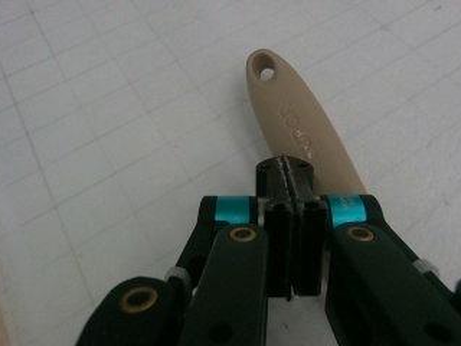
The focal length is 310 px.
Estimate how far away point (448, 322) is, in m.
0.046
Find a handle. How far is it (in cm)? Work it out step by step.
Location: (298, 131)
Endpoints: (269, 145), (325, 114)
Span in pixels = sqrt((325 - 269)^2 + (145 - 114)^2) = 64 px
Actual span ≈ 2.0 cm
Distance from the camera = focal length * actual span / span in pixels = 310 * 2.0 / 64 = 9.7 cm
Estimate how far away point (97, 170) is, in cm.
12.2
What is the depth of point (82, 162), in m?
0.124
